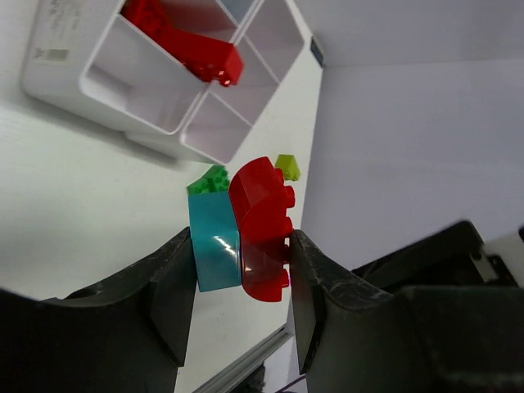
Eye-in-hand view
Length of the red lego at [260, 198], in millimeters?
66 mm
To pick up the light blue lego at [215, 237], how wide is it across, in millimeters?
18 mm
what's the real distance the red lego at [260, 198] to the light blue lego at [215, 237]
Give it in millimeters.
24 mm
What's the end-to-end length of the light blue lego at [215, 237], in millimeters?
43 mm
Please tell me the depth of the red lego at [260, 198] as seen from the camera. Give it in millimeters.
126 mm
